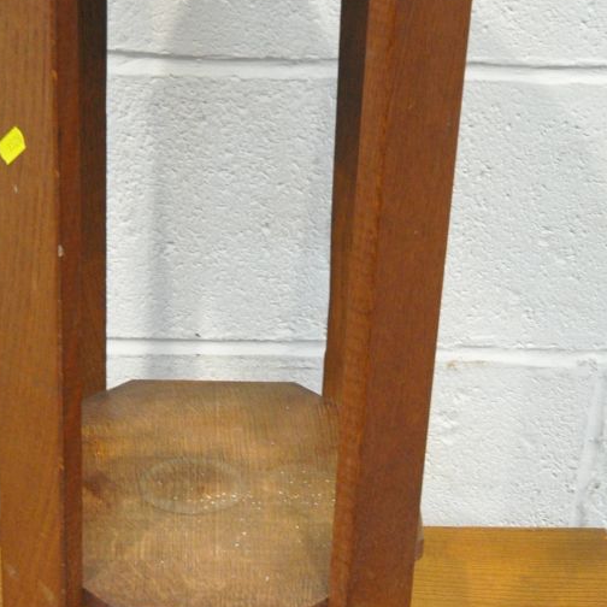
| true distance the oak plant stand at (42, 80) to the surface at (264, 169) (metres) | 0.43 |
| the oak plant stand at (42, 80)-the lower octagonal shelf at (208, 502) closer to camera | oak plant stand |
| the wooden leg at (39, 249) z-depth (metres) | 1.32 |
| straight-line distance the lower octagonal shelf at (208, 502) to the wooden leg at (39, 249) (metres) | 0.28 |
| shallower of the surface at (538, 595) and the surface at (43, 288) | surface at (43, 288) |
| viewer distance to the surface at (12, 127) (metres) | 1.30 |
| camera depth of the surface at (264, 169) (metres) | 1.67 |
